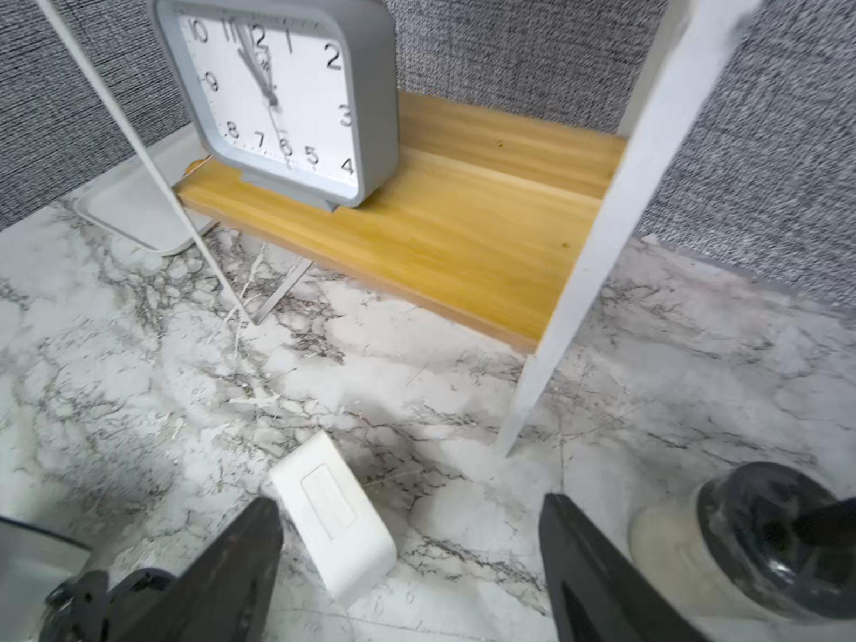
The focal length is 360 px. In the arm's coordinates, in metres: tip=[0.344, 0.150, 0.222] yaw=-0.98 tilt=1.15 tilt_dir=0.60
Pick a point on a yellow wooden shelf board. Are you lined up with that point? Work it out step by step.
Yellow wooden shelf board: pixel (467, 237)
Where the gripper would land if lowered straight down: (421, 590)
Gap right in the picture ≈ 0.033 m
Gap up in the picture ≈ 0.157 m
Picture right, in the arm's axes = (cos(yaw), sin(yaw)) = (cos(-0.98), sin(-0.98)) = (0.557, -0.830)
Picture up, in the arm's axes = (-sin(yaw), cos(yaw)) = (0.830, 0.557)
Move = gap right × picture right + gap up × picture up = 0.033 × (0.557, -0.830) + 0.157 × (0.830, 0.557) = (0.149, 0.060) m
Target = tip + move = (0.344, 0.150) + (0.149, 0.060) = (0.493, 0.210) m
Length of the move = √(0.149² + 0.060²) = 0.161 m
Lined up (within 0.02 m)? 0.161 ≥ 0.02, so no
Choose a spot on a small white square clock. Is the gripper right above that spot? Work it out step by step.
Small white square clock: pixel (284, 68)
Where the gripper would land if lowered straight down: (421, 590)
Gap right in the picture ≈ -0.072 m
Gap up in the picture ≈ 0.208 m
Picture right, in the arm's axes = (cos(yaw), sin(yaw)) = (cos(-0.98), sin(-0.98)) = (0.557, -0.830)
Picture up, in the arm's axes = (-sin(yaw), cos(yaw)) = (0.830, 0.557)
Move = gap right × picture right + gap up × picture up = -0.072 × (0.557, -0.830) + 0.208 × (0.830, 0.557) = (0.133, 0.176) m
Target = tip + move = (0.344, 0.150) + (0.133, 0.176) = (0.477, 0.326) m
Length of the move = √(0.133² + 0.176²) = 0.221 m
Lined up (within 0.02 m)? 0.221 ≥ 0.02, so no
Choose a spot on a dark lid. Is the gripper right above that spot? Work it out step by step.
Dark lid: pixel (809, 581)
Where the gripper would land if lowered straight down: (421, 590)
Gap right in the picture ≈ 0.174 m
Gap up in the picture ≈ -0.004 m
Picture right, in the arm's axes = (cos(yaw), sin(yaw)) = (cos(-0.98), sin(-0.98)) = (0.557, -0.830)
Picture up, in the arm's axes = (-sin(yaw), cos(yaw)) = (0.830, 0.557)
Move = gap right × picture right + gap up × picture up = 0.174 × (0.557, -0.830) + (-0.004) × (0.830, 0.557) = (0.094, -0.147) m
Target = tip + move = (0.344, 0.150) + (0.094, -0.147) = (0.438, 0.003) m
Length of the move = √(0.094² + (-0.147)²) = 0.174 m
Lined up (within 0.02 m)? 0.174 ≥ 0.02, so no
